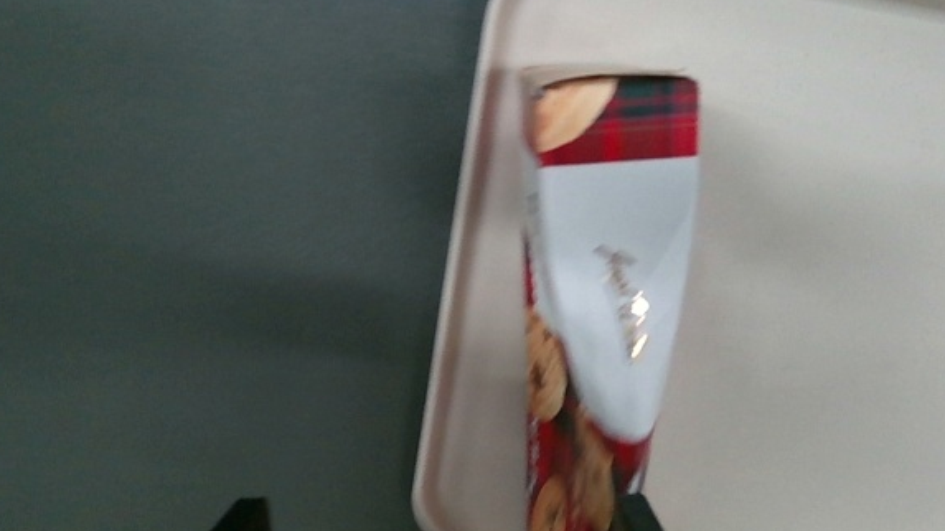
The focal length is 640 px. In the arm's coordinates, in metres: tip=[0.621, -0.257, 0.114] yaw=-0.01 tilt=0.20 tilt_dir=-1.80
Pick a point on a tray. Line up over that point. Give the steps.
Tray: pixel (830, 446)
Spot straight below the gripper: (466, 322)
Gap right in the image ≈ 0.165 m
Gap up in the image ≈ -0.059 m
Image right, in the arm's axes = (cos(yaw), sin(yaw)) = (cos(-0.01), sin(-0.01)) = (1.000, -0.010)
Image up, in the arm's axes = (-sin(yaw), cos(yaw)) = (0.010, 1.000)
Move = gap right · image right + gap up · image up = 0.165 · (1.000, -0.010) + (-0.059) · (0.010, 1.000) = (0.164, -0.061) m
New position = tip + move = (0.621, -0.257) + (0.164, -0.061) = (0.785, -0.318) m
Distance to move = √(0.164² + (-0.061)²) = 0.175 m
Lined up before moving (within 0.02 m)? 0.175 ≥ 0.02, so no
